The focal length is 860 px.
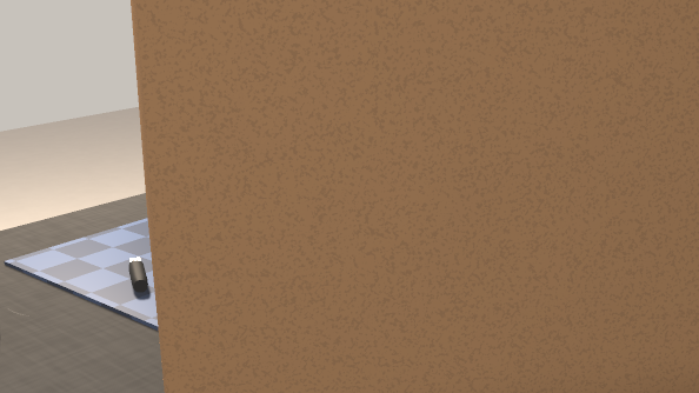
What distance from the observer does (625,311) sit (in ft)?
1.342

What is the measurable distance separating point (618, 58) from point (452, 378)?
157 millimetres

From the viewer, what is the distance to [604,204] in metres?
0.391

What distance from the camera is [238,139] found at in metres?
0.342

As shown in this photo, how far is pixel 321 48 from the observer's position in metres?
0.340

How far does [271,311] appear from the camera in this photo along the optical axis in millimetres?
365

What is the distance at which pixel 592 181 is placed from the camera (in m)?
0.386

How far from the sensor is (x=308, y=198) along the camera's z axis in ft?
1.167

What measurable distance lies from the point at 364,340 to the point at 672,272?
0.483 ft

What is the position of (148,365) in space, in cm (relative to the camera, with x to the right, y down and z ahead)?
(-11.5, 9.7, 48.9)

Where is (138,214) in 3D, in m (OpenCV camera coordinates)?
(-0.191, 0.017, 0.770)

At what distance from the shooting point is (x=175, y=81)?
0.329 metres

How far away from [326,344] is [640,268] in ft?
0.487

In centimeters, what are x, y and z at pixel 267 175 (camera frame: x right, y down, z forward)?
(-3.3, -0.8, 34.9)

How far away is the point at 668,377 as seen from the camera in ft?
1.396
